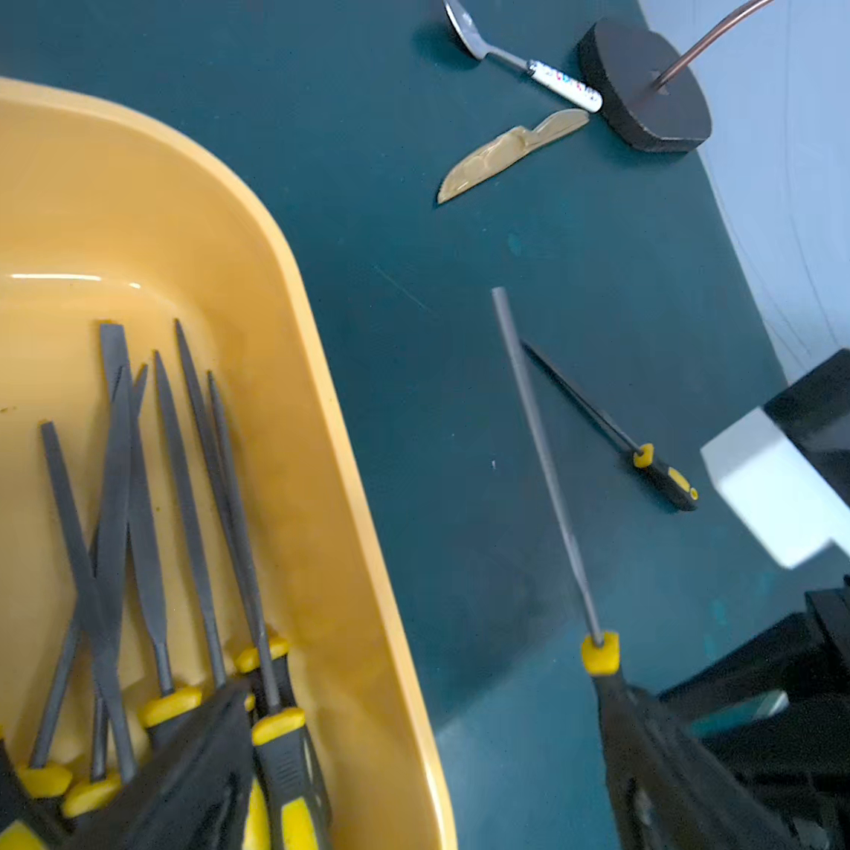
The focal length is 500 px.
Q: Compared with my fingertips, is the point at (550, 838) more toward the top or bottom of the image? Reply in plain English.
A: The point at (550, 838) is closer to the bottom edge than the fingertips.
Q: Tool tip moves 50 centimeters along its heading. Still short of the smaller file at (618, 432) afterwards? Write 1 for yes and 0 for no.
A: 0
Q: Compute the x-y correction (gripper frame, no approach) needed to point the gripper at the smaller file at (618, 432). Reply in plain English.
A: It's 12.1 centimeters right and 6.0 centimeters down.
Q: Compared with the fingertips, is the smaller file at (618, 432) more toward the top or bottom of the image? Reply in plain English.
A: The smaller file at (618, 432) is nearer the top of the image than the fingertips.
